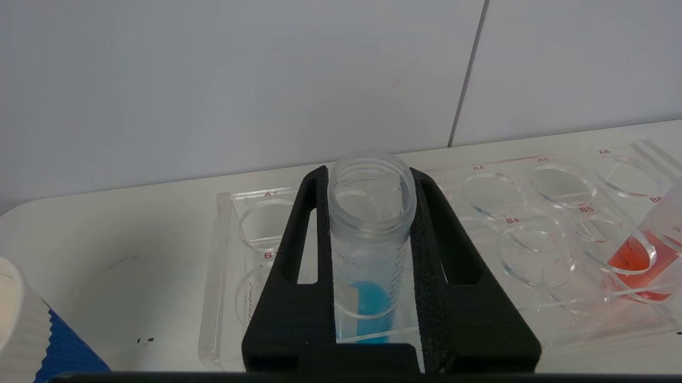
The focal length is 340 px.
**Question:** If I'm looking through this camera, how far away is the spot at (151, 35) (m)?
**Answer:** 0.203

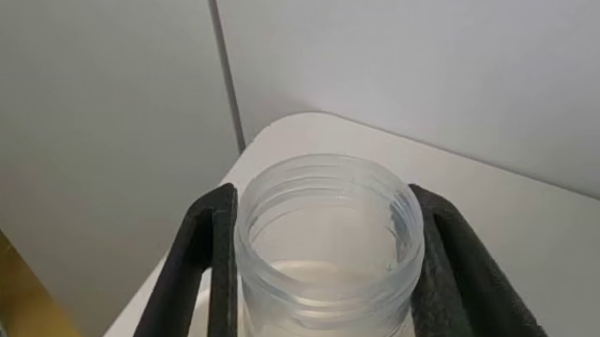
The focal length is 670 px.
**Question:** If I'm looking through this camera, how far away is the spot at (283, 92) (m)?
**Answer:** 0.344

